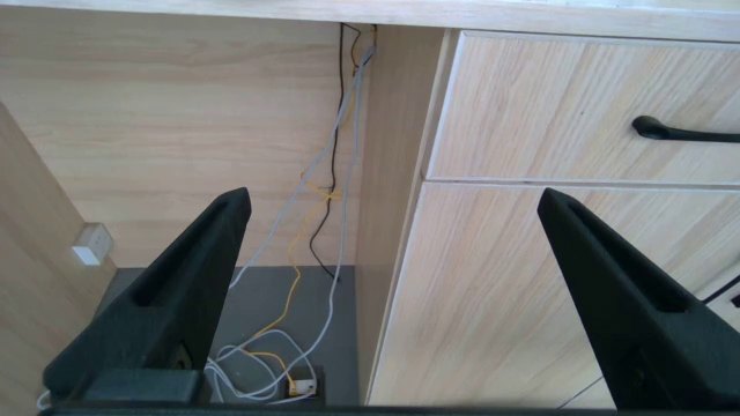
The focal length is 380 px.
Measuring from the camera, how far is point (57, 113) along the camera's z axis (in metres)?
0.848

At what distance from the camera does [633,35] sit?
8.91 inches

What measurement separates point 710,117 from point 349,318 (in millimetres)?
1013

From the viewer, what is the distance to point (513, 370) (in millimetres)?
629

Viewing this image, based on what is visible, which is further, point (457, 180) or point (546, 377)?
point (546, 377)

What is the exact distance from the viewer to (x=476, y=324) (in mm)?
504

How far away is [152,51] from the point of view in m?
0.759

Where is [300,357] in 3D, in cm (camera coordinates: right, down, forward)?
(-19.0, 38.4, 108.5)

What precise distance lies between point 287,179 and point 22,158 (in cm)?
57.5

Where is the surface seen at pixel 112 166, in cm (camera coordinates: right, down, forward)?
(-62.8, -13.0, 95.8)

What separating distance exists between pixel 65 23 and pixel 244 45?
0.319 m

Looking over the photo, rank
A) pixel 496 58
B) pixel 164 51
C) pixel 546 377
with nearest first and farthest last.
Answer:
pixel 496 58 < pixel 546 377 < pixel 164 51

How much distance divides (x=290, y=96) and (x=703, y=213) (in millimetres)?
719

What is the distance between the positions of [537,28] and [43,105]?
1010 millimetres

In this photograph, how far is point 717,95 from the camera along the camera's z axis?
10.30 inches

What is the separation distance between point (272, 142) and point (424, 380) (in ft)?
2.015

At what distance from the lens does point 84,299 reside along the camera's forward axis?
3.561 ft

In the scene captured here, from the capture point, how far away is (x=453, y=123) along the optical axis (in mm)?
269

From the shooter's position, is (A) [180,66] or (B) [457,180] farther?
(A) [180,66]

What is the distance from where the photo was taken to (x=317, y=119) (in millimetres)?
875

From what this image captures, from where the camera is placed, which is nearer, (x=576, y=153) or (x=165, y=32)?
(x=576, y=153)

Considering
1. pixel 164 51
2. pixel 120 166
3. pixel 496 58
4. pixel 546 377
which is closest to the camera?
pixel 496 58

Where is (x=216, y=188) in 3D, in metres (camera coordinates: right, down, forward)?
(-0.397, -0.079, 1.020)
